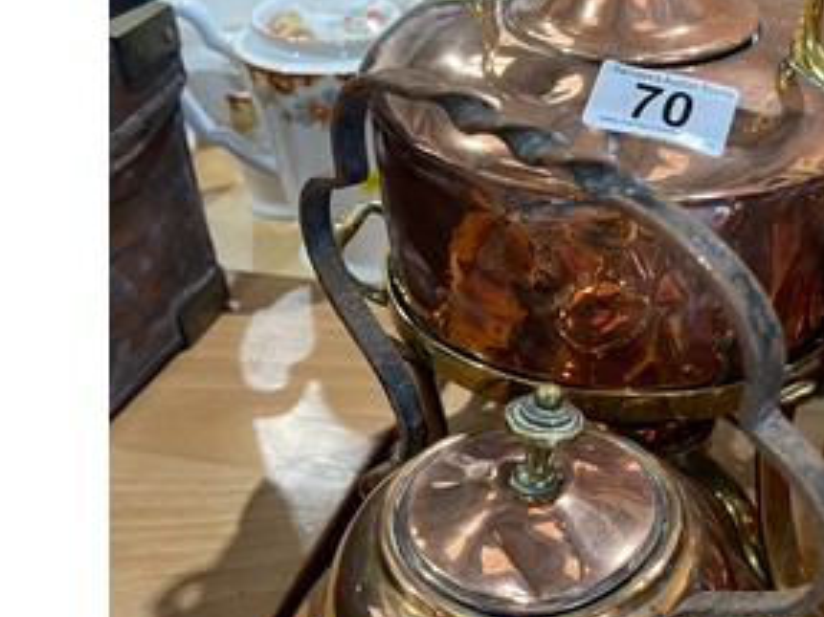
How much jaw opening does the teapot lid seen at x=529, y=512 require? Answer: About 0.095 m.
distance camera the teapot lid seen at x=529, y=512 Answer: About 0.695 m.
